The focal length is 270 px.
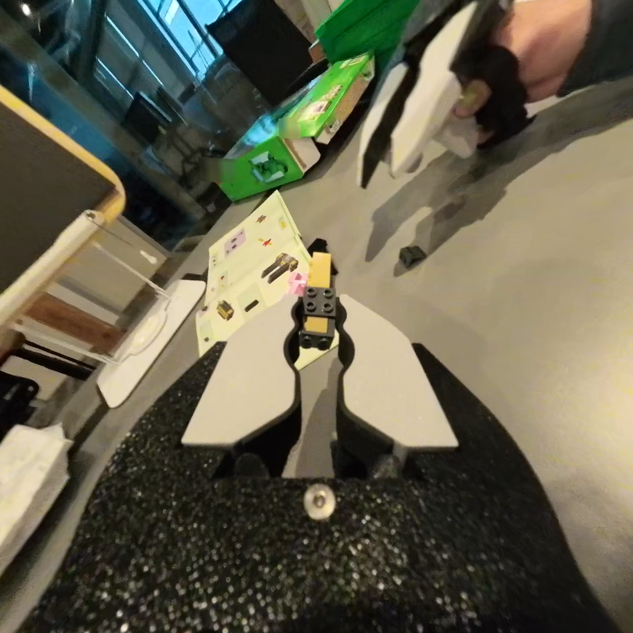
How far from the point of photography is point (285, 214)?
16.61 inches

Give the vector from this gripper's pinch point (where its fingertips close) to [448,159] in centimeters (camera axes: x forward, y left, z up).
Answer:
(12.7, -13.5, 15.1)

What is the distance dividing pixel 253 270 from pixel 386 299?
0.195m

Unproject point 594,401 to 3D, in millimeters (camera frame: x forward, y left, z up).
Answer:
(118, -124, -38)

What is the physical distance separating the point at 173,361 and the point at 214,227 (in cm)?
36.6

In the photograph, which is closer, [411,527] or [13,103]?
[411,527]

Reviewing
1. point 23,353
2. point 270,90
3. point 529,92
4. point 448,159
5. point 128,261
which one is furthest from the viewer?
point 128,261

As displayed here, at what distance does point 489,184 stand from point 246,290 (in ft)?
0.873

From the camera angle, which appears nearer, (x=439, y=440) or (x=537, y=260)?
(x=439, y=440)

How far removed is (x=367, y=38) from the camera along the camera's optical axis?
0.438 m

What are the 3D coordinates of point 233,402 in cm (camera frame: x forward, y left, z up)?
(7.3, 2.3, -2.4)

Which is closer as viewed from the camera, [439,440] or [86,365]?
[439,440]

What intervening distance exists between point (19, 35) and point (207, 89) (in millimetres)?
1735

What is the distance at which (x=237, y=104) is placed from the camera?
11.107ft

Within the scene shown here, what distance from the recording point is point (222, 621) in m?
0.037

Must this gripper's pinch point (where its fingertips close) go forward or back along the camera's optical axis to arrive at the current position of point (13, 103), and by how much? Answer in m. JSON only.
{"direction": "forward", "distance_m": 0.191}

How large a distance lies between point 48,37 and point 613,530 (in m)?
5.954

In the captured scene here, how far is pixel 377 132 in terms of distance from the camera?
0.649 feet

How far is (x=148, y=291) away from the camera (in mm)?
3195

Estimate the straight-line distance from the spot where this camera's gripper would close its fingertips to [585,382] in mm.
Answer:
132

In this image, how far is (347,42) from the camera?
460 mm

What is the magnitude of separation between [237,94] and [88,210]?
160.49 inches

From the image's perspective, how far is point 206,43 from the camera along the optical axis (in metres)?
4.034

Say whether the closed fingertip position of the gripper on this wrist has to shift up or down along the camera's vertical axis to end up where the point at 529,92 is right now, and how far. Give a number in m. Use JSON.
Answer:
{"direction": "up", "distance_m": 0.157}

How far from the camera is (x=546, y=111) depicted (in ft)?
0.761

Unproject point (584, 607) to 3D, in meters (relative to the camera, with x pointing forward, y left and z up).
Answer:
(0.041, -0.042, -0.045)

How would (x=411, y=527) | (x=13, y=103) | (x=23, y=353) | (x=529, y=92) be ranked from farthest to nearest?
(x=23, y=353), (x=13, y=103), (x=529, y=92), (x=411, y=527)
